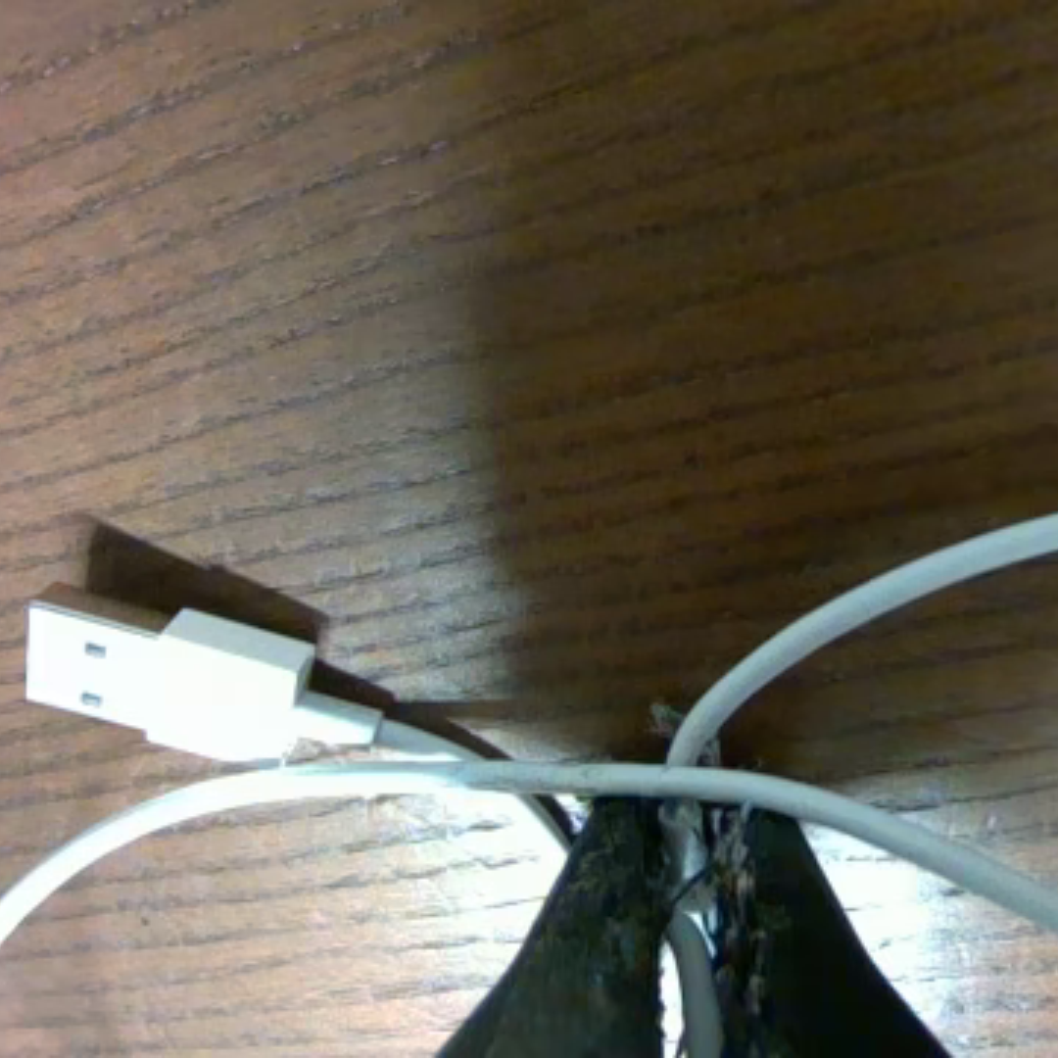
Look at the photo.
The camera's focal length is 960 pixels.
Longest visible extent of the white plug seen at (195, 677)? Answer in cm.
3.6 cm

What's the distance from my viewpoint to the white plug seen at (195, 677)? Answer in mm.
95 mm

